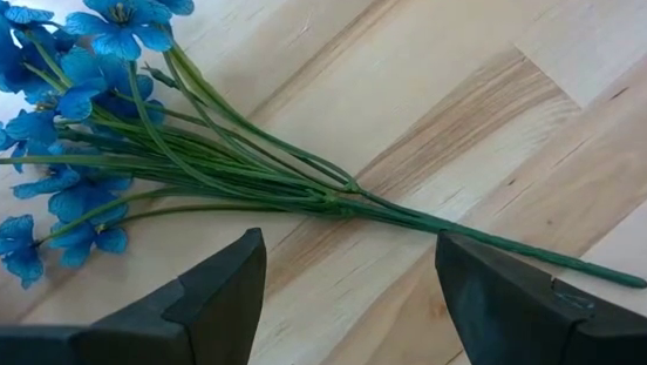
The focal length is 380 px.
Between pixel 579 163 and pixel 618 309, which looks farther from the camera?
pixel 579 163

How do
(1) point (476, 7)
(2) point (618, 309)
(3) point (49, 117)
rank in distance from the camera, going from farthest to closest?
(1) point (476, 7) → (3) point (49, 117) → (2) point (618, 309)

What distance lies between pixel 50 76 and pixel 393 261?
0.175 meters

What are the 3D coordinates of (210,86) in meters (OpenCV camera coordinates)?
(-0.052, -0.044, 0.174)

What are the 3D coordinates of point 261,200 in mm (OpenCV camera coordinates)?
(-27, 8, 168)

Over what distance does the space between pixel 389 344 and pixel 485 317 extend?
92 millimetres

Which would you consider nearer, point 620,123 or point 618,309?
point 618,309

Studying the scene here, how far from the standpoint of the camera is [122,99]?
6.71 inches

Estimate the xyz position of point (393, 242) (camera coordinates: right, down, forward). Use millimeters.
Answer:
(31, 26, 167)

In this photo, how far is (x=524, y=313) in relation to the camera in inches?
2.70

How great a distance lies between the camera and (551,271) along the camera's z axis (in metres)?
0.158

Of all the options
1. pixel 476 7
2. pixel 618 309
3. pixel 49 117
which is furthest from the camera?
pixel 476 7

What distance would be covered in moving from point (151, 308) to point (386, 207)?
0.393 ft

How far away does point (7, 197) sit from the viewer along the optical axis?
192 mm

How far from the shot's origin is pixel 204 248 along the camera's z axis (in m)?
0.177

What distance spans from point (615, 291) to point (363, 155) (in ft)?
0.384

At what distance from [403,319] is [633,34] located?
6.27 inches

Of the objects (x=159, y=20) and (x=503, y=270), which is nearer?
(x=503, y=270)

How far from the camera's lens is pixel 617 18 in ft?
0.546

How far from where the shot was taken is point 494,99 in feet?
0.555

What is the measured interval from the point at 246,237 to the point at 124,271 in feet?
0.372

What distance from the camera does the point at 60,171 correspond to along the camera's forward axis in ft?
0.553

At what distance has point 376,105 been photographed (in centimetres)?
17.5
